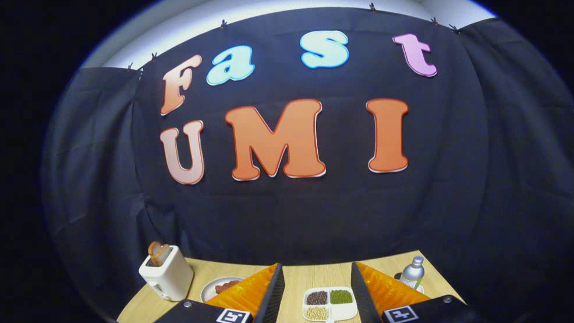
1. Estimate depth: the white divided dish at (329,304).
roughly 37.3 cm
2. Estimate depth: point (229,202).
roughly 75.8 cm
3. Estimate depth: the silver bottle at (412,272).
roughly 29.6 cm
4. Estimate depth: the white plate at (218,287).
roughly 48.6 cm
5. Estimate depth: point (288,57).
roughly 61.5 cm
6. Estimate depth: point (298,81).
roughly 62.1 cm
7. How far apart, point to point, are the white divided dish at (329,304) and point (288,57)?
roughly 93.5 cm
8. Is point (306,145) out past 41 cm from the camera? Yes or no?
yes
